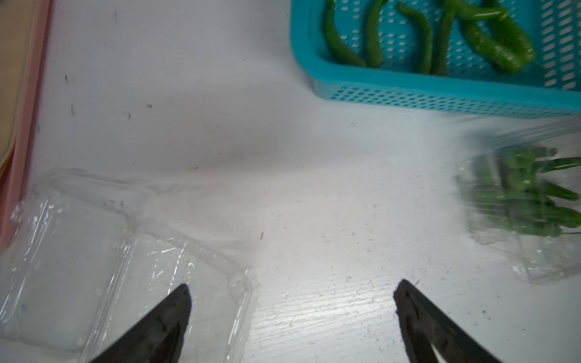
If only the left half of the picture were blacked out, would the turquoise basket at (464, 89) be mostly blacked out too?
no
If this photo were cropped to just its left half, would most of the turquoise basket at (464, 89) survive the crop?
no
